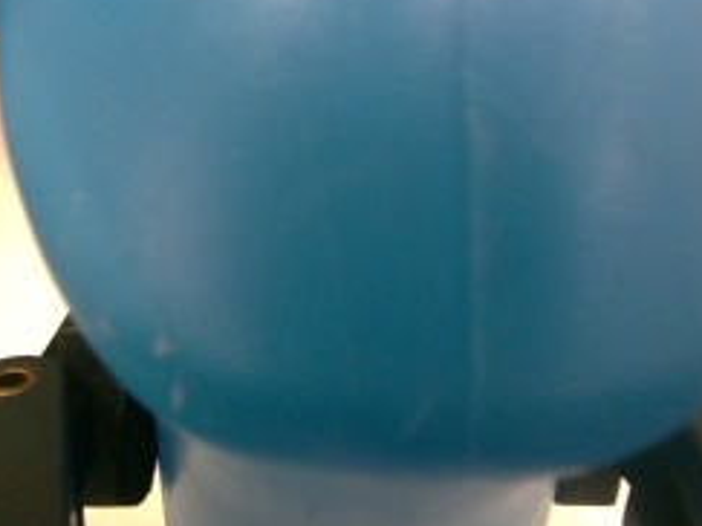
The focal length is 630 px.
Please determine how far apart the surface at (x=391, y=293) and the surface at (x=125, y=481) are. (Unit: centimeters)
5.4

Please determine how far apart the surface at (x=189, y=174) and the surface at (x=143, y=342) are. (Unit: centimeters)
1.5

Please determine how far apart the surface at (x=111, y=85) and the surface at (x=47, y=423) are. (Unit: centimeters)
4.0

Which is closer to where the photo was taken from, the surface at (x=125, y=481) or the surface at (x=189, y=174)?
surface at (x=189, y=174)

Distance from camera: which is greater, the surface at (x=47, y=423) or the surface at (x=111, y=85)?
surface at (x=47, y=423)

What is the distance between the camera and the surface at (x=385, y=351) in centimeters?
4.8

